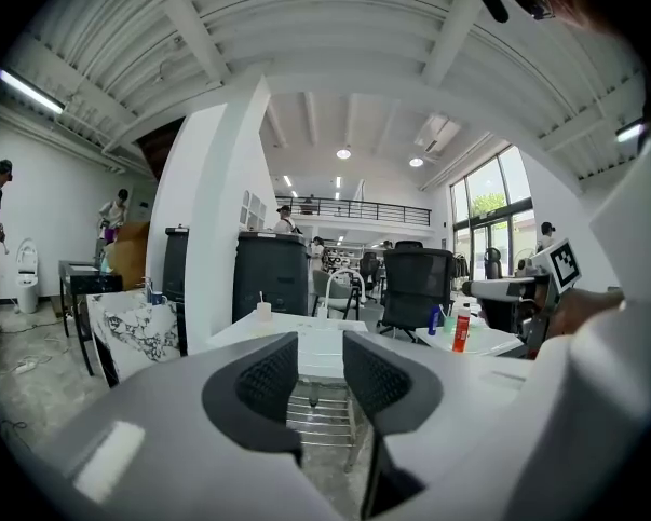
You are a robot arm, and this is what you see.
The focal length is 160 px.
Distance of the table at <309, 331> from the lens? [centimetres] Roughly 85.1 cm from the viewpoint.
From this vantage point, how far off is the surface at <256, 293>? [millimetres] Approximately 1095 mm.
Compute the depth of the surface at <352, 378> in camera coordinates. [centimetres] 10.1 cm, roughly.
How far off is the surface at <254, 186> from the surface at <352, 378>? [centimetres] Somewhere around 301.9 cm.
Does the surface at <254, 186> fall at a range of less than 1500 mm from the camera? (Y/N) N
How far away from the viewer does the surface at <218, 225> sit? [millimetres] 833 mm, roughly.
